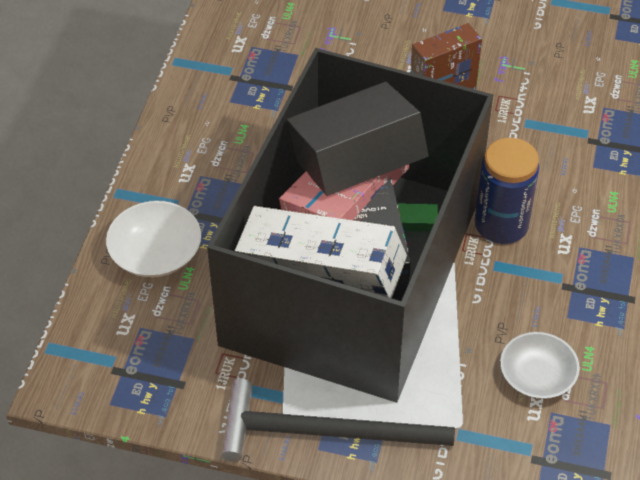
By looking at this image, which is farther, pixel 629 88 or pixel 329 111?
pixel 629 88

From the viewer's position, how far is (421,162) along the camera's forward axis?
6.831 feet

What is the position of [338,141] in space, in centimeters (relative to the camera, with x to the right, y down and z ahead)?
(2.4, -12.8, 183.7)

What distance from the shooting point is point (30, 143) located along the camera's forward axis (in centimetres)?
301.4

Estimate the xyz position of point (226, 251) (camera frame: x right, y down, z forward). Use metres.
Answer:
(-0.116, 0.014, 1.765)

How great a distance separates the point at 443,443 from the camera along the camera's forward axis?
1.833 metres

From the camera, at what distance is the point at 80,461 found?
2.538m

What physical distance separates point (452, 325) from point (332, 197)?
256 mm

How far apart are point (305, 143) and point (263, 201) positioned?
11.8 centimetres

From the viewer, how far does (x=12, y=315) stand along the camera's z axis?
2.737 m

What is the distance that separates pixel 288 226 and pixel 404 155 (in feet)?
0.630

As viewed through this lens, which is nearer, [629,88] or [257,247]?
[257,247]

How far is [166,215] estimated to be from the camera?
6.782ft

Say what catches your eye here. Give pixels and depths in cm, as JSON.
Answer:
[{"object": "box", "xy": [326, 248], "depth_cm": 177.7}]

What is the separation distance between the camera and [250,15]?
235.5 centimetres

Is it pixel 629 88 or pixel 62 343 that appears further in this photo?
pixel 629 88

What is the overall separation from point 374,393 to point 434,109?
1.345 feet

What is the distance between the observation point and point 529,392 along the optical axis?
74.30 inches
